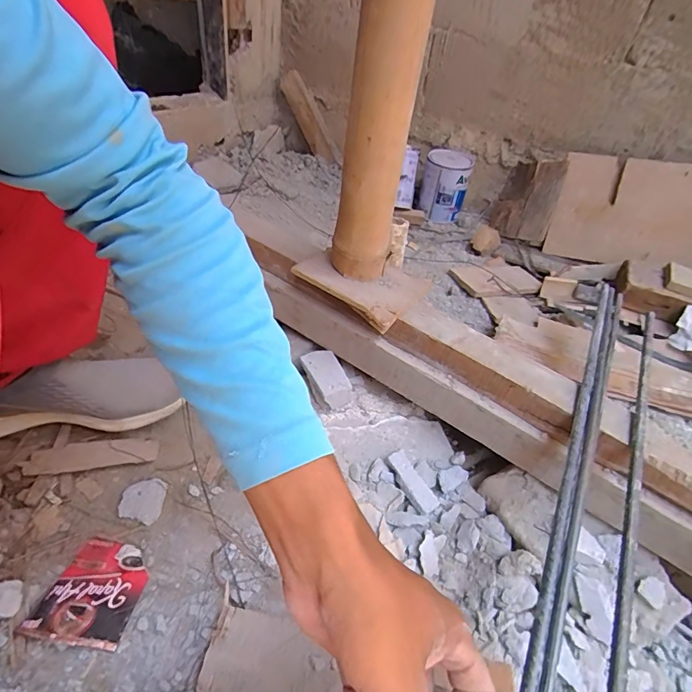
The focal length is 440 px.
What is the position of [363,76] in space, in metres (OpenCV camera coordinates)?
(0.017, -0.256, 0.414)

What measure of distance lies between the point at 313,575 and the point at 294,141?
4.009ft

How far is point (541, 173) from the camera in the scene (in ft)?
2.874

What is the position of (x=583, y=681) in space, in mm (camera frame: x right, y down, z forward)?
(203, 288, 373)

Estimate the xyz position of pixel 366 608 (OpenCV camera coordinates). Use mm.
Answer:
(10, 126, 210)

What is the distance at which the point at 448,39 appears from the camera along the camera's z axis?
2.979 ft

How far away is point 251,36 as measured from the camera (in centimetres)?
104.2

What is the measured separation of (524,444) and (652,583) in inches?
6.59

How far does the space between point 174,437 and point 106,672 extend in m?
0.239

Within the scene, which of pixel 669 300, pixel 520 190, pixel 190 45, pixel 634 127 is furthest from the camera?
pixel 190 45

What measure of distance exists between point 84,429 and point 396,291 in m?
0.422

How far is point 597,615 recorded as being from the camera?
0.406 meters

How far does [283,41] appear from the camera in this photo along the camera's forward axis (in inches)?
43.61

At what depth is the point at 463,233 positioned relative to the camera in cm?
96.5

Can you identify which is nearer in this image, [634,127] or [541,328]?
[541,328]

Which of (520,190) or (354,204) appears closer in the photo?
(354,204)

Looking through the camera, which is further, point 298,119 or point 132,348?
point 298,119

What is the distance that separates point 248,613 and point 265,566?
0.055 metres

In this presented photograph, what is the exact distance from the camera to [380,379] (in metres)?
0.554

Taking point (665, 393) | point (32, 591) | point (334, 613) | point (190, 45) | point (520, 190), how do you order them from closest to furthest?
point (334, 613), point (32, 591), point (665, 393), point (520, 190), point (190, 45)

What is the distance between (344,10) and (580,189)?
2.232 ft

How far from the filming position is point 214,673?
350 mm

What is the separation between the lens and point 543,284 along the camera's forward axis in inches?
32.05
